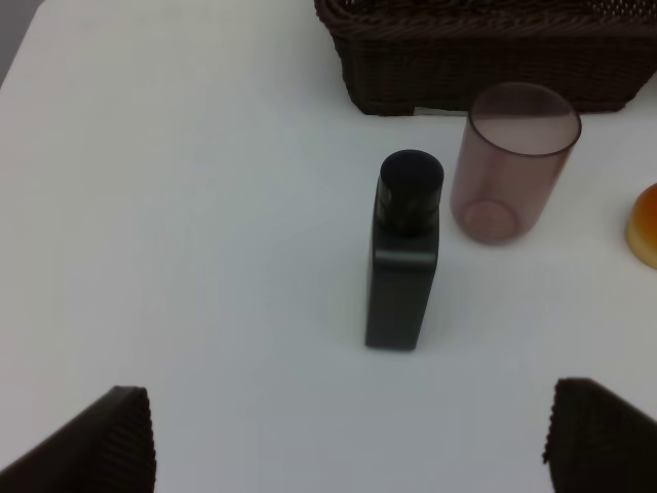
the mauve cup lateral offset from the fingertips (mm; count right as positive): +120
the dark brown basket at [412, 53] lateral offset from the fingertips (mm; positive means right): +55
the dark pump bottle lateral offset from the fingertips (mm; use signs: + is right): +33
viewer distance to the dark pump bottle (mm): 306
